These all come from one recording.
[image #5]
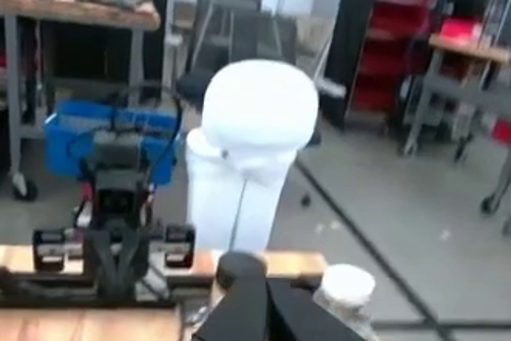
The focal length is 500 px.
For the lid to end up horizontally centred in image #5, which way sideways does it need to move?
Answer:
Left.
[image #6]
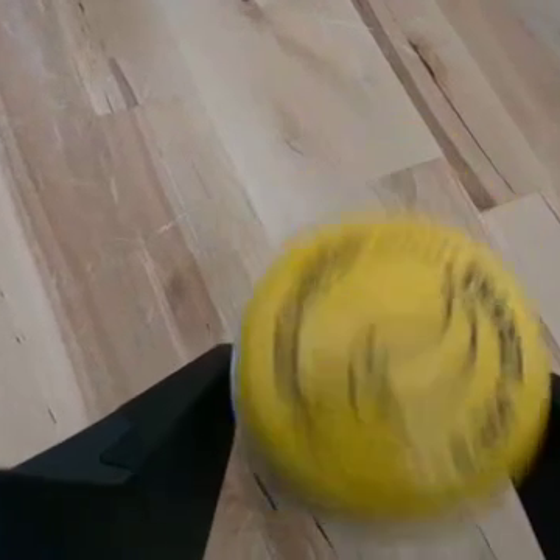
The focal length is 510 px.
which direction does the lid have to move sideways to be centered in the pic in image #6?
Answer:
Left.
